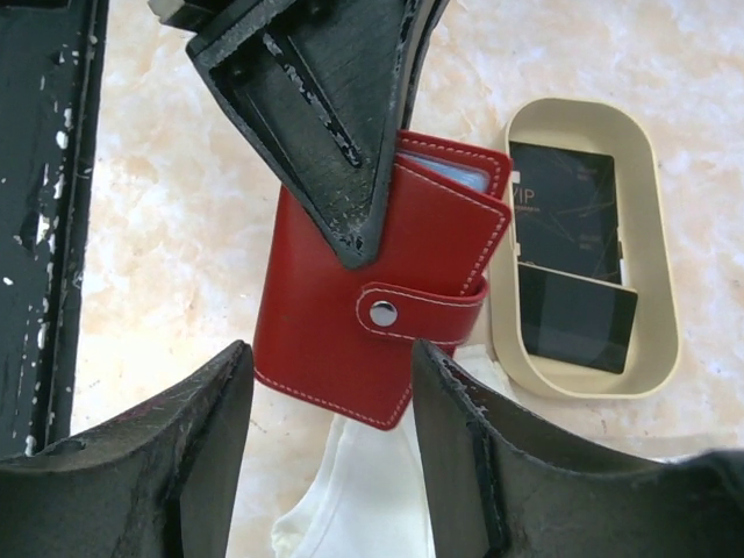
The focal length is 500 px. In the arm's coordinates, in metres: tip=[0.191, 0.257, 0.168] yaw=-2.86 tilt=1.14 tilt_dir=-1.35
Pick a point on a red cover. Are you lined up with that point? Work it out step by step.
Red cover: at (333, 359)
Going straight down, the gripper lands at: (316, 367)
Offset right in the image ~ 0.006 m
Offset up in the image ~ 0.002 m
Image right, in the arm's axes = (cos(yaw), sin(yaw)) = (cos(-2.86), sin(-2.86)) = (-0.961, -0.278)
Image up, in the arm's axes = (-sin(yaw), cos(yaw)) = (0.278, -0.961)
Move = offset right * image right + offset up * image up = 0.006 * (-0.961, -0.278) + 0.002 * (0.278, -0.961) = (-0.005, -0.004) m
New position = tip + move = (0.191, 0.257) + (-0.005, -0.004) = (0.186, 0.253) m
Length of the move = sqrt((-0.005)**2 + (-0.004)**2) = 0.006 m
Lined up (within 0.02 m)? 0.006 < 0.02, so yes
